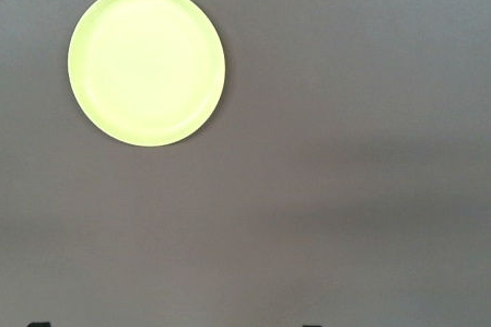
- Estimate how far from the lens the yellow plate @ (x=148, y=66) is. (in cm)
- around 50.9 cm
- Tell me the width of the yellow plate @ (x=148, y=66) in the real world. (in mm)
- around 187 mm
